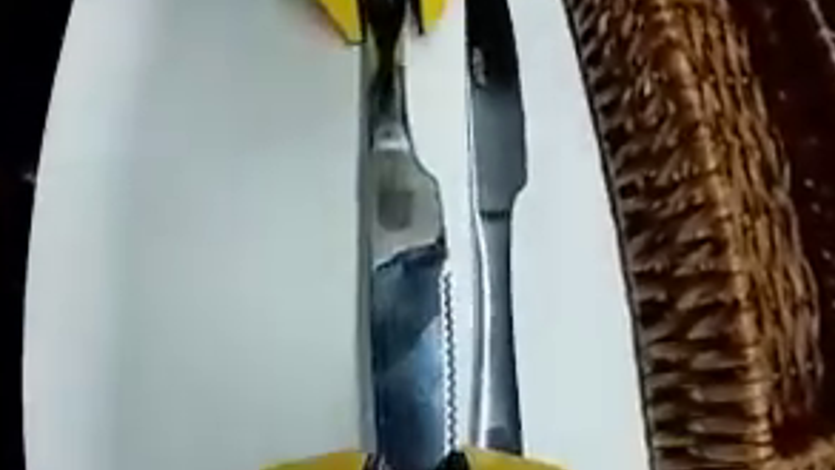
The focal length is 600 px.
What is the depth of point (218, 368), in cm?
15.9
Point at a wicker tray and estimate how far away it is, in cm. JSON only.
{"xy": [833, 246], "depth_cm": 18.2}
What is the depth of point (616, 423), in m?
0.170
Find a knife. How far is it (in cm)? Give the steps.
Pixel: (403, 203)
Endpoints: (367, 255), (447, 253)
Size in the image = √((447 − 367)² + (255 − 253)²) = 80 px
Physical size ≈ 2.1 cm
Distance from the camera = focal length × physical size / size in the image = 600 × 2.1 / 80 = 15.8 cm
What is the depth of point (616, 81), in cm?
19.0
